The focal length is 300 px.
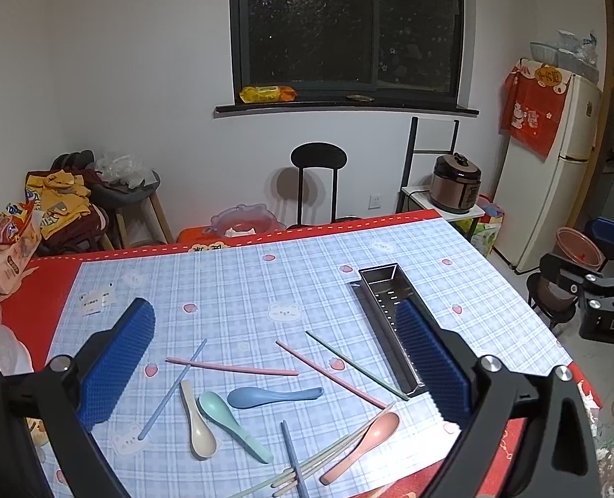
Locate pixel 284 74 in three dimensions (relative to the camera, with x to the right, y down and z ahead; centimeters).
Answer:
(-9.3, -84.1, 128.2)

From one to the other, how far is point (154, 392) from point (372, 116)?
4.929ft

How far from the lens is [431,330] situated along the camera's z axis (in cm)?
9.3

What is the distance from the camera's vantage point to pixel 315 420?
411mm

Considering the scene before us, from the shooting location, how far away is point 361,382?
0.467 metres

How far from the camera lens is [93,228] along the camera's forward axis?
0.796 metres

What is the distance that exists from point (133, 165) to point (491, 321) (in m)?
1.279

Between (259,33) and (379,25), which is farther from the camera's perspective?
(379,25)

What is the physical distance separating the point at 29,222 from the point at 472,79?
2.265 metres

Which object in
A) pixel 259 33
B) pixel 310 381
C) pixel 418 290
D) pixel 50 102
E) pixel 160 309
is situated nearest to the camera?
pixel 310 381

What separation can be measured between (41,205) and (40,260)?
247 mm

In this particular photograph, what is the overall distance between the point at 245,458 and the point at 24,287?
2.285ft

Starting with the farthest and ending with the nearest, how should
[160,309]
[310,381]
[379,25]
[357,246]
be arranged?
[379,25]
[357,246]
[160,309]
[310,381]

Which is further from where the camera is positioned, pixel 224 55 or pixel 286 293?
pixel 224 55

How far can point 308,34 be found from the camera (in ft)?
3.912

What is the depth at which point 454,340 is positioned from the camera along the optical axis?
0.086 metres

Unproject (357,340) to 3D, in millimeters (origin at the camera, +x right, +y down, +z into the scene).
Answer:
(95, 170, 539)

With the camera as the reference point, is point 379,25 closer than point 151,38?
No

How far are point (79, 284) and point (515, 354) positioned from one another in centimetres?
98.7

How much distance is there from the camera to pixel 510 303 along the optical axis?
1.958 ft

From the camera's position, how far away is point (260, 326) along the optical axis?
0.554 metres

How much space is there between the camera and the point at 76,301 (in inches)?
20.97

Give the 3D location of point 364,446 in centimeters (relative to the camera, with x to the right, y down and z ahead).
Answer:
(9.1, 28.8, 36.5)
